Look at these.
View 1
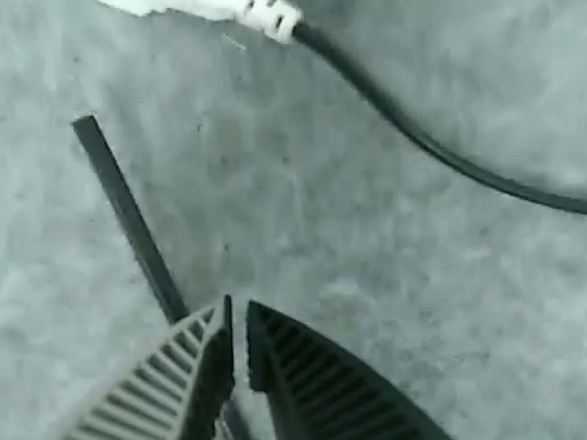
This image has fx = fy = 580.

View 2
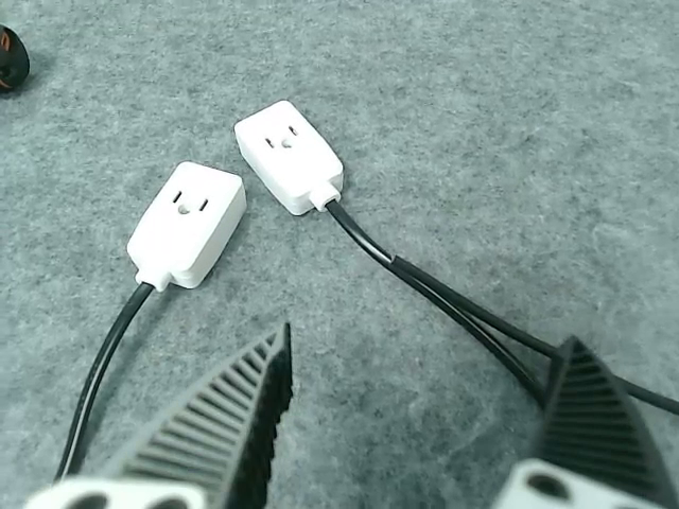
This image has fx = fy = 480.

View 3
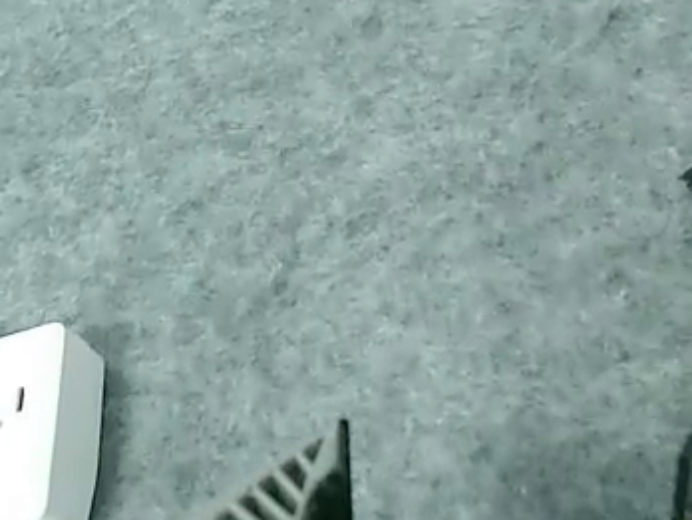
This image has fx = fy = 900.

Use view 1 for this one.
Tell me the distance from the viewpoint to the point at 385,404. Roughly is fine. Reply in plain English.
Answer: From where the picture was taken, the point at 385,404 is about 10cm away.
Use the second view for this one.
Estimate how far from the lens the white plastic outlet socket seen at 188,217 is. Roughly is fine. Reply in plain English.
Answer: The white plastic outlet socket seen at 188,217 is at a depth of 19cm.
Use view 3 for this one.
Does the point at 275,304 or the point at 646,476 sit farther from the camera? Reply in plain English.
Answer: In terms of distance to the camera, between the point at 275,304 and the point at 646,476 the larger belongs to the point at 275,304.
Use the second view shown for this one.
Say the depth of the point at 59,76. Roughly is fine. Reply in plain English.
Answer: The image puts the point at 59,76 at a depth of 24cm.
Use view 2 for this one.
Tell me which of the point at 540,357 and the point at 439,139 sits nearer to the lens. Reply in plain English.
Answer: For the point at 540,357 versus the point at 439,139, closer to the camera is the point at 540,357.
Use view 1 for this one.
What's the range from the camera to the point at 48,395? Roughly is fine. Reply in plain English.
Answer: Measured from the camera, the point at 48,395 is 18cm away.
